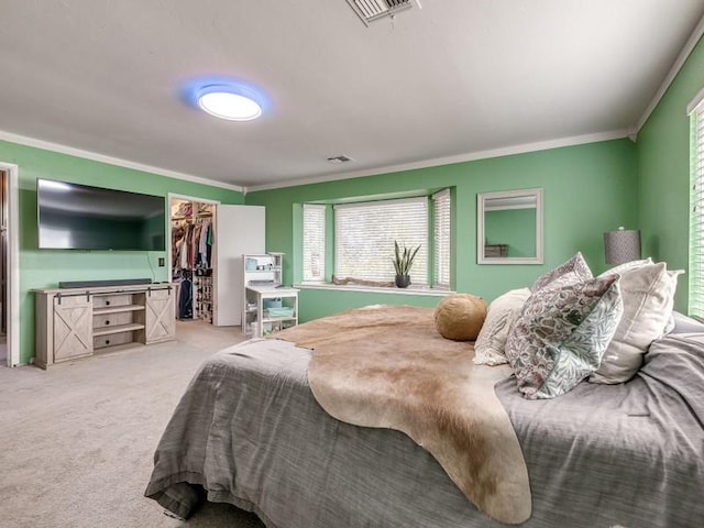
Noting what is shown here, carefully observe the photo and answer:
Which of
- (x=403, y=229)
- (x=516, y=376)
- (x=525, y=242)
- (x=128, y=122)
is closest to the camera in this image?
(x=516, y=376)

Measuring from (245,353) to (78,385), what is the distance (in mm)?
2506

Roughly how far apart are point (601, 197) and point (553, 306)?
116 inches

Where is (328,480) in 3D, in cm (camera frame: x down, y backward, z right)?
(73, -115, -8)

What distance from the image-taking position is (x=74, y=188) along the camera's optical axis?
3.73 m

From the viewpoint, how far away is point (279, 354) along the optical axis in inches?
59.0

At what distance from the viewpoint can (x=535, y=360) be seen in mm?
1132

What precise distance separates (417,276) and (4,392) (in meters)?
4.36

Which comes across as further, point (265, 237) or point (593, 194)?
point (265, 237)

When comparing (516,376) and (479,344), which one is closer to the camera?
(516,376)

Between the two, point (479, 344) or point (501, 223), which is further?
point (501, 223)

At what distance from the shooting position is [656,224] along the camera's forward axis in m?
2.64

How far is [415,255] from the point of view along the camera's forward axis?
4.75 m

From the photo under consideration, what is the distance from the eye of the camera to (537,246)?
144 inches

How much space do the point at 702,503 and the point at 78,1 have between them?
2904 mm

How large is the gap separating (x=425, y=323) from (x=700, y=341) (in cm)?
132

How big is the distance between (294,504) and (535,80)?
9.28ft

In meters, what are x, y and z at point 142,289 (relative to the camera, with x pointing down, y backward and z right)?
(0.32, -4.18, -2.58)

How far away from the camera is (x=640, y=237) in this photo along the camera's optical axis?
2.98m

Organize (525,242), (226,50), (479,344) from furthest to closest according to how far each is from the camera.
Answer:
(525,242), (226,50), (479,344)

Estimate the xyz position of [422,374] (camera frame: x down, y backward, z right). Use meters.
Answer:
(0.41, -1.26, 0.26)

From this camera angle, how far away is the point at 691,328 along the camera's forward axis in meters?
1.25

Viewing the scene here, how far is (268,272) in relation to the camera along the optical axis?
5418 mm
